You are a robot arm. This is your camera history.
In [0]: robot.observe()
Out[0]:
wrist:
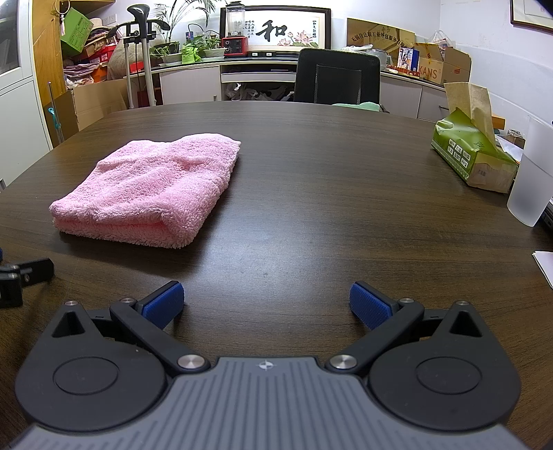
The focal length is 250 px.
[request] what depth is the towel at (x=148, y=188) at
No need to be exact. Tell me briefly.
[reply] About 20 centimetres from the camera.
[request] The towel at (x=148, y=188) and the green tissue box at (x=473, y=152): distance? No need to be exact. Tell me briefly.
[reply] Close to 37 centimetres.
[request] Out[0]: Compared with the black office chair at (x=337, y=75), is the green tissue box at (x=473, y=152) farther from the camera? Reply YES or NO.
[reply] NO.
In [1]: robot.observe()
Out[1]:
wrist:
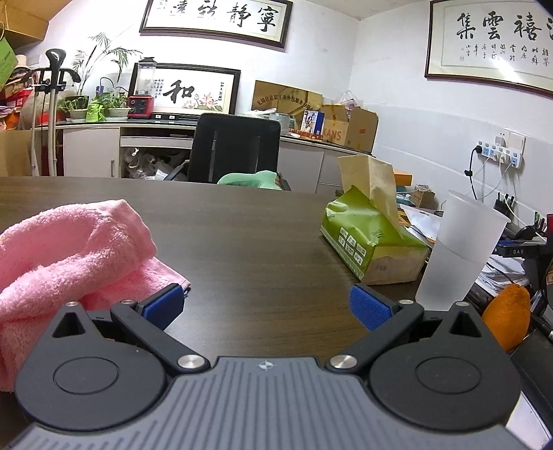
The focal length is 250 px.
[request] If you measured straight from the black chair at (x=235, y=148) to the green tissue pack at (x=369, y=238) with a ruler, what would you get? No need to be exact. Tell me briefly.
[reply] It's about 107 centimetres.
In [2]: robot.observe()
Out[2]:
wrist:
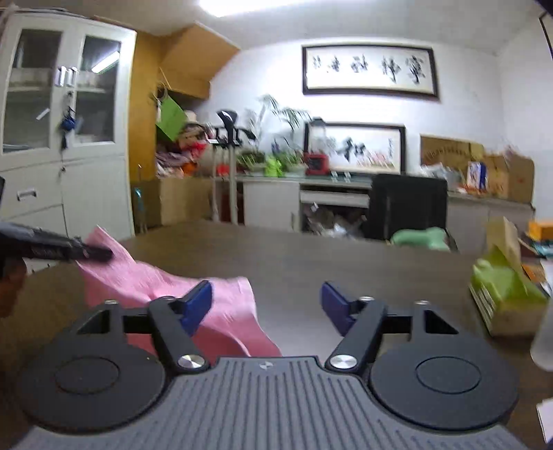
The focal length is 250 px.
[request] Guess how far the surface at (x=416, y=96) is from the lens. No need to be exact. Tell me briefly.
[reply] That's 162 centimetres.
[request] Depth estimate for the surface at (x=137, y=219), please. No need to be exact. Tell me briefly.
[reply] 141 centimetres from the camera.
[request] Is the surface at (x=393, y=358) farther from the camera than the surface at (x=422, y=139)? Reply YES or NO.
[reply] NO.
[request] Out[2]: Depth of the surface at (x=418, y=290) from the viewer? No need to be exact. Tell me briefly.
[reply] Roughly 34 centimetres from the viewpoint.
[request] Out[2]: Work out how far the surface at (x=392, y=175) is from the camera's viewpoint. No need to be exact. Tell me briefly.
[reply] Around 123 centimetres.
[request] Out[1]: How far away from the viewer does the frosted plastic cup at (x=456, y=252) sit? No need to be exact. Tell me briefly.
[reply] Looks like 20 centimetres.
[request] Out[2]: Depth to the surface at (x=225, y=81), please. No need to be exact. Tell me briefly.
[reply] Close to 227 centimetres.
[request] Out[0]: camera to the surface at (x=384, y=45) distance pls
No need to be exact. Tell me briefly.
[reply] Its depth is about 147 centimetres.
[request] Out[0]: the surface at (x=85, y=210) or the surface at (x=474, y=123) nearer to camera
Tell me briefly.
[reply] The surface at (x=85, y=210) is closer.
